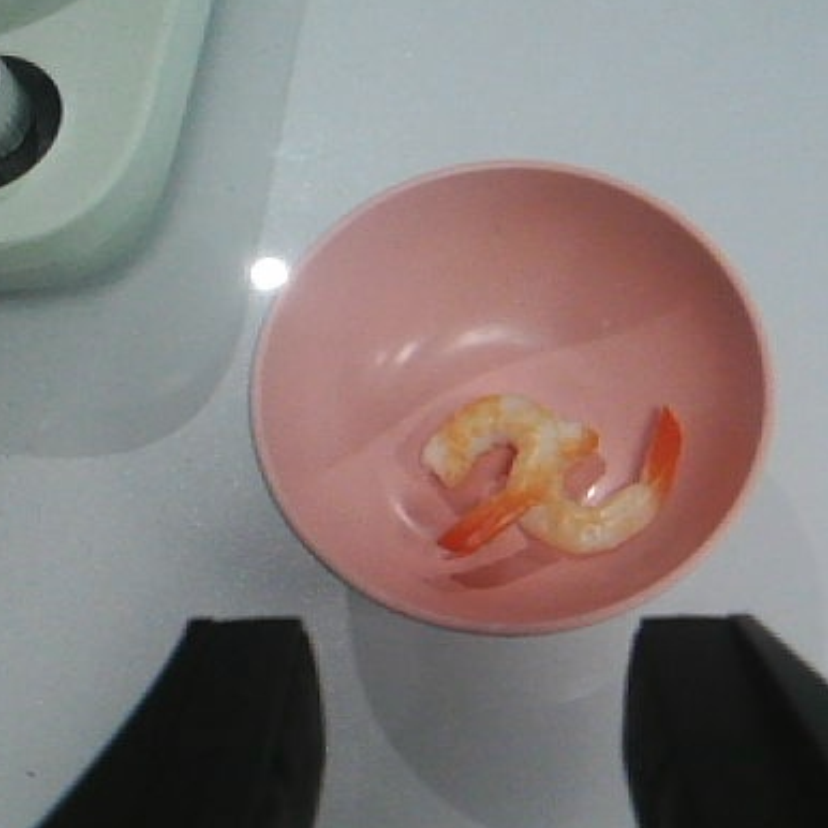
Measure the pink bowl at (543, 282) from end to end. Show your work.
Actual size ≈ 13.2 cm
Edge pixels: (252, 398), (769, 398)
Size in the image = 769 - 252 = 517 px
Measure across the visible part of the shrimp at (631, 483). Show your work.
Actual size ≈ 4.6 cm
Edge pixels: (544, 540), (680, 451)
Size in the image = √((680 - 544)² + (540 - 451)²) = 163 px
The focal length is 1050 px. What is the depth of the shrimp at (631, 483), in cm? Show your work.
Depth = focal length · actual size / size in the image = 1050 · 4.6 / 163 = 29.6 cm
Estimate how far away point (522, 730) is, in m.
0.29
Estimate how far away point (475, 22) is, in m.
0.40
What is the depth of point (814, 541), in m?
0.31
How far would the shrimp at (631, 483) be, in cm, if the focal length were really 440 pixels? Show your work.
Depth = focal length · actual size / size in the image = 440 · 4.6 / 163 = 12.4 cm
